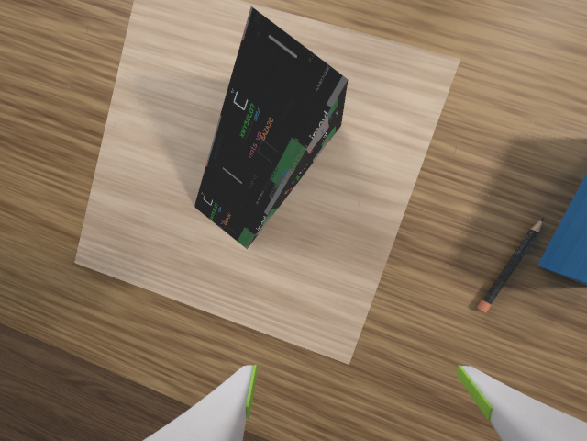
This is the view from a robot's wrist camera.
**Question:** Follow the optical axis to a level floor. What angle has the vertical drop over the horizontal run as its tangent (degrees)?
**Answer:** 81°.

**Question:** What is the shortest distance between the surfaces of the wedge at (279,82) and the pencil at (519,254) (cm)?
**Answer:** 17.8 cm.

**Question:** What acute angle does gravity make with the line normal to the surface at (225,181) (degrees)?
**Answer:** 37°.

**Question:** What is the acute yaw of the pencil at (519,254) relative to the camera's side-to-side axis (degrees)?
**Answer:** 62°.

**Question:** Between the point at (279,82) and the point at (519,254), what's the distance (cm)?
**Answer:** 23.3 cm.

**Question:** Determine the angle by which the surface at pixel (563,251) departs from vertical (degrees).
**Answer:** 0°.

